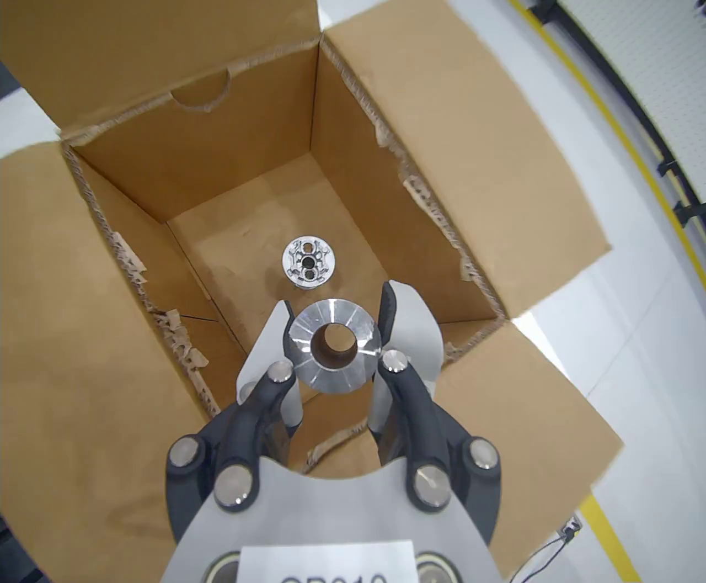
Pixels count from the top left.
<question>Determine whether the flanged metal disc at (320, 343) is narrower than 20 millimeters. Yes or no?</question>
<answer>No.</answer>
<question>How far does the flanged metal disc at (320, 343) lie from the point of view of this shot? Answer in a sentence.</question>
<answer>Seen from the camera, the flanged metal disc at (320, 343) lies at a depth of 106 millimeters.</answer>
